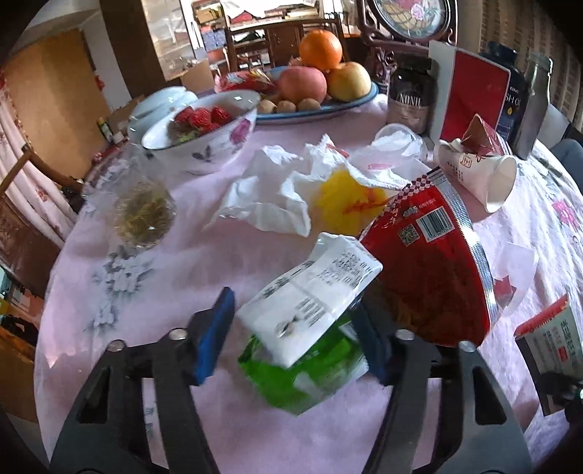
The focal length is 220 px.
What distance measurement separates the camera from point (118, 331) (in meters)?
0.135

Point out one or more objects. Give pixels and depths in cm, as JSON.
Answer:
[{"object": "red snack bag", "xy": [474, 248], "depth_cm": 9.1}]

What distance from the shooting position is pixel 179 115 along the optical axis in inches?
9.67

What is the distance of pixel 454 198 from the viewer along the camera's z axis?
9.9 centimetres

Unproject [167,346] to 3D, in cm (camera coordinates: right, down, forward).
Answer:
(-4.4, 4.0, 6.3)

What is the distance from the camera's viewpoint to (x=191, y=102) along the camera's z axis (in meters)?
0.286

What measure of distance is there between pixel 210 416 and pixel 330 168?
0.182 metres

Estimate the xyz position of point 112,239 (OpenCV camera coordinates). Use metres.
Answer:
(-0.205, 0.006, 0.197)

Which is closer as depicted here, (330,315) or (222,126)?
(330,315)

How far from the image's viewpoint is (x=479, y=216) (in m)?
0.162

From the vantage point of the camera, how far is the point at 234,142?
0.704 ft

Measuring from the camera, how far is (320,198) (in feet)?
0.511

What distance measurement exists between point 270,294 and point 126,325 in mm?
154

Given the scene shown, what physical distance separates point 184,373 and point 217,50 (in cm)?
439.9

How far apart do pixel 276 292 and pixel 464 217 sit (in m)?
0.105

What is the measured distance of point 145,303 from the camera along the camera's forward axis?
15.1 centimetres

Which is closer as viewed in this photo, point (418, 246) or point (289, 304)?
point (289, 304)

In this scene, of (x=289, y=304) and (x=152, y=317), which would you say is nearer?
(x=289, y=304)
